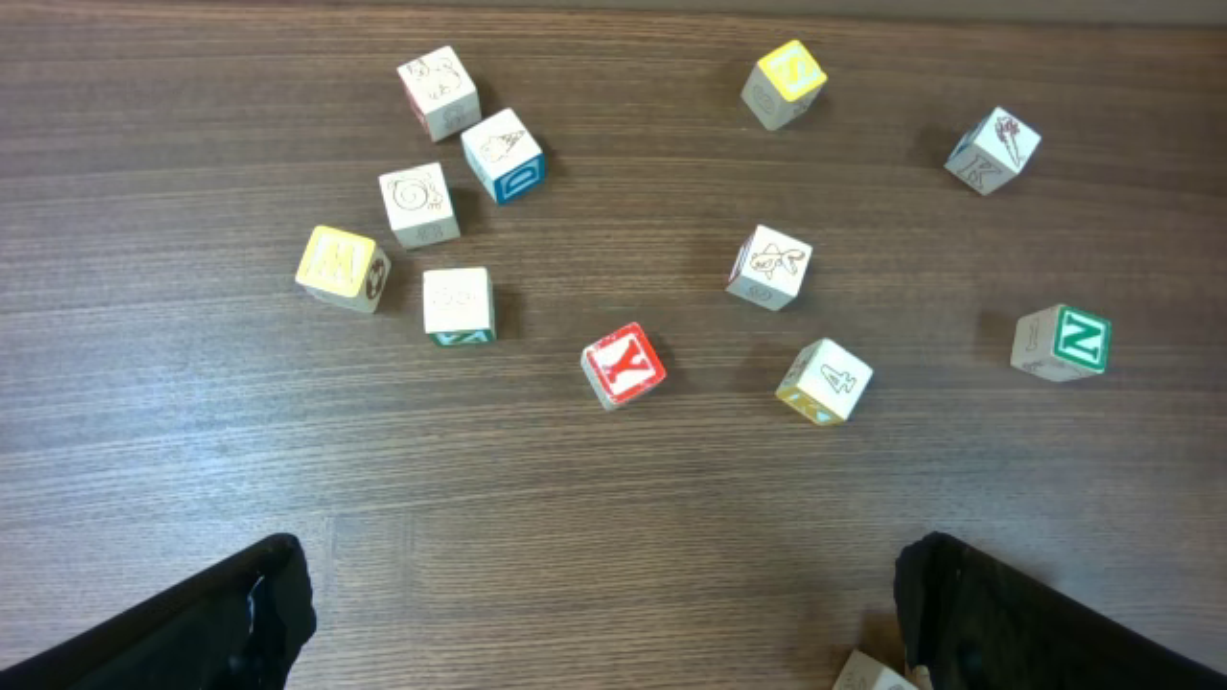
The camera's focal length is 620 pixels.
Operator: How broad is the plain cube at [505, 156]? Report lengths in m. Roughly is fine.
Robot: roughly 0.03 m
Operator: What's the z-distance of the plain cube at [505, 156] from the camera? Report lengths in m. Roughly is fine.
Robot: roughly 0.31 m
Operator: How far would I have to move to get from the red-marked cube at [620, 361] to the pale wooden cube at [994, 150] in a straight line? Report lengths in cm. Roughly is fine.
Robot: roughly 24 cm
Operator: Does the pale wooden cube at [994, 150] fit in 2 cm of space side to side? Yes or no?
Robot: no
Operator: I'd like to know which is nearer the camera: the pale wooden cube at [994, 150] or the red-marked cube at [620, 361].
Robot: the red-marked cube
